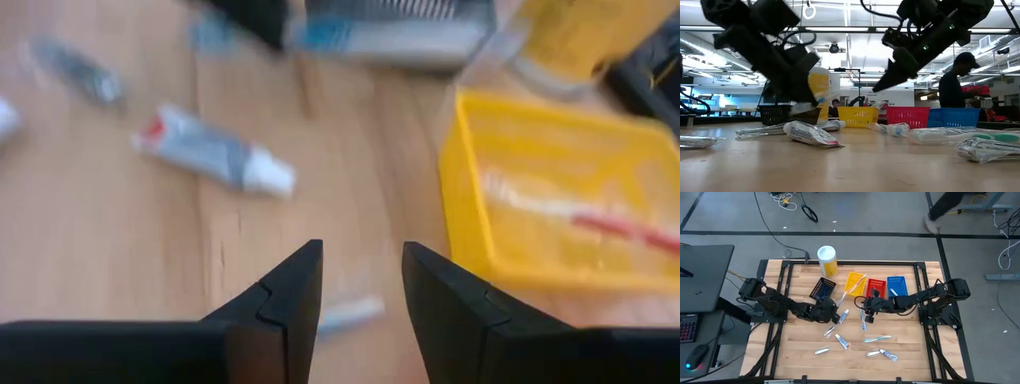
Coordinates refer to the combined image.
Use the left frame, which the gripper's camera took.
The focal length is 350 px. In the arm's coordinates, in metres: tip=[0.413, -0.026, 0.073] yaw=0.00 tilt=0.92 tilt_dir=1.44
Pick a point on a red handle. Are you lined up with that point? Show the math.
Red handle: at (579, 216)
Going straight down, the gripper lands at: (331, 309)
Error right in the picture ≈ 0.144 m
Error up in the picture ≈ 0.054 m
Picture right, in the arm's axes = (cos(yaw), sin(yaw)) = (cos(0.00), sin(0.00)) = (1.000, 0.000)
Picture up, in the arm's axes = (-sin(yaw), cos(yaw)) = (0.000, 1.000)
Move = error right · picture right + error up · picture up = 0.144 · (1.000, 0.000) + 0.054 · (0.000, 1.000) = (0.144, 0.054) m
New position = tip + move = (0.413, -0.026) + (0.144, 0.054) = (0.557, 0.028) m
Length of the move = √(0.144² + 0.054²) = 0.154 m
Lined up (within 0.02 m)? 0.154 ≥ 0.02, so no
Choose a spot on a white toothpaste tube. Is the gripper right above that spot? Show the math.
White toothpaste tube: at (214, 151)
Going straight down, the gripper lands at: (331, 309)
Error right in the picture ≈ -0.072 m
Error up in the picture ≈ 0.085 m
Picture right, in the arm's axes = (cos(yaw), sin(yaw)) = (cos(0.00), sin(0.00)) = (1.000, 0.000)
Picture up, in the arm's axes = (-sin(yaw), cos(yaw)) = (0.000, 1.000)
Move = error right · picture right + error up · picture up = -0.072 · (1.000, 0.000) + 0.085 · (0.000, 1.000) = (-0.072, 0.085) m
New position = tip + move = (0.413, -0.026) + (-0.072, 0.085) = (0.341, 0.059) m
Length of the move = √((-0.072)² + 0.085²) = 0.111 m
Lined up (within 0.02 m)? 0.111 ≥ 0.02, so no
